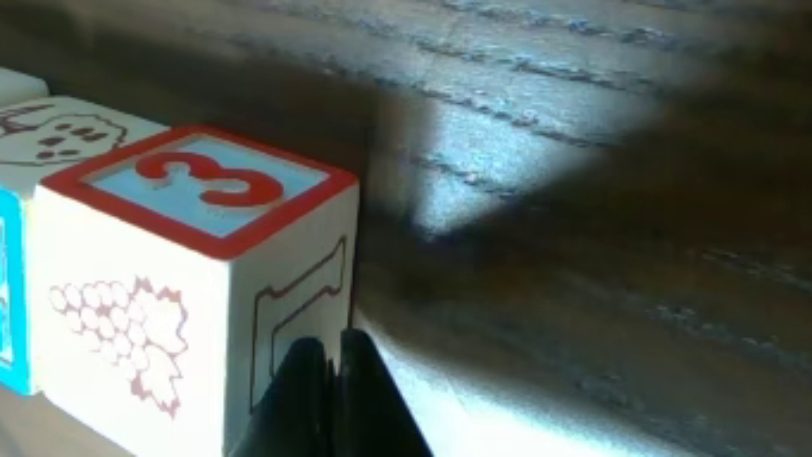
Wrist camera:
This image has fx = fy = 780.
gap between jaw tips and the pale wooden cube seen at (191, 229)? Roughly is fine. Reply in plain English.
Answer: 29 mm in a straight line.
